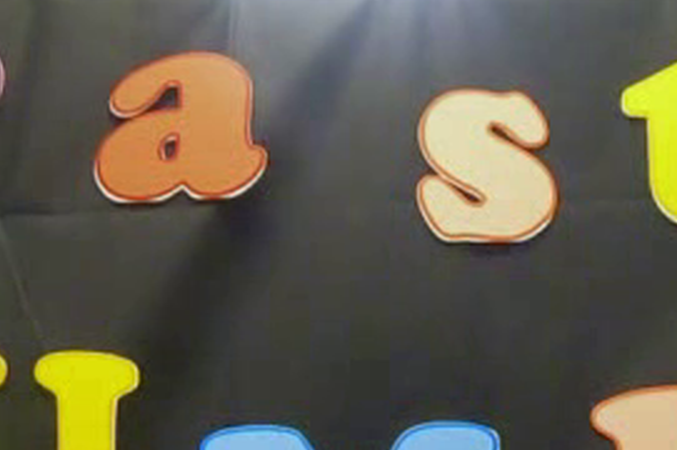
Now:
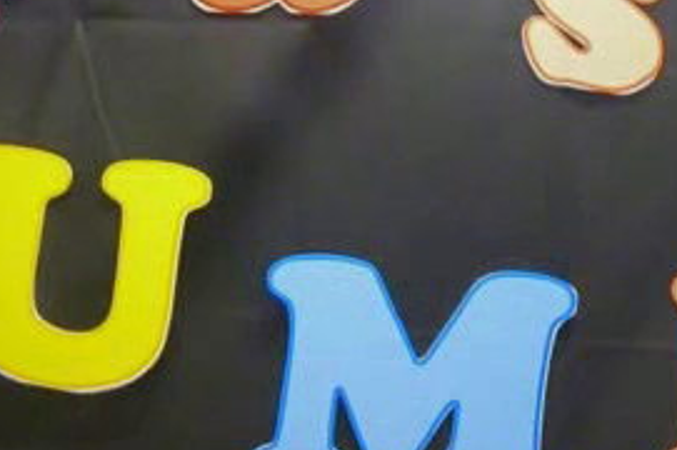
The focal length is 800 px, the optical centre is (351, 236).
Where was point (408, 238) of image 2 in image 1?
[330, 403]
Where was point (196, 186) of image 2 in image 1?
[123, 372]
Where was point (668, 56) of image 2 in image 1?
[561, 196]
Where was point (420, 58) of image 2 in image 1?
[323, 230]
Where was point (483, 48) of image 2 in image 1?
[381, 213]
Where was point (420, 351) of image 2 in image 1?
out of view
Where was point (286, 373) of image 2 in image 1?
out of view
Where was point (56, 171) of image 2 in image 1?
out of view
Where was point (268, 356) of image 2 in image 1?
out of view
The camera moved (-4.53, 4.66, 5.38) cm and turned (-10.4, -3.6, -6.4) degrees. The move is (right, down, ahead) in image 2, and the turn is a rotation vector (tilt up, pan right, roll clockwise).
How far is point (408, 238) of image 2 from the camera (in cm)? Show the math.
In image 1: (330, 403)
Lens distortion: too large to triangulate
Depth by eye ≈ 88.7 cm
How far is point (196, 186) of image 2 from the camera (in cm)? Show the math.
In image 1: (123, 372)
Lens distortion: too large to triangulate
Depth by eye ≈ 89.5 cm
